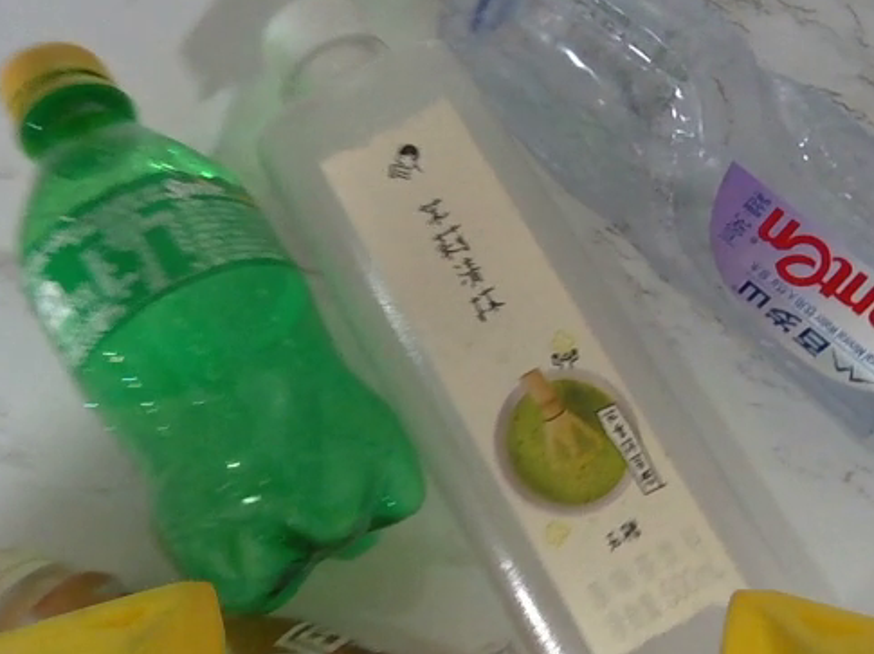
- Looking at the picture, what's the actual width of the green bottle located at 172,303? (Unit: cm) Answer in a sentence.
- Side to side, the width of the green bottle located at 172,303 is about 5.5 cm.
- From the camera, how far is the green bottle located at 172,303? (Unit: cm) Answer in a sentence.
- The green bottle located at 172,303 appears at a camera distance of 15.4 cm.
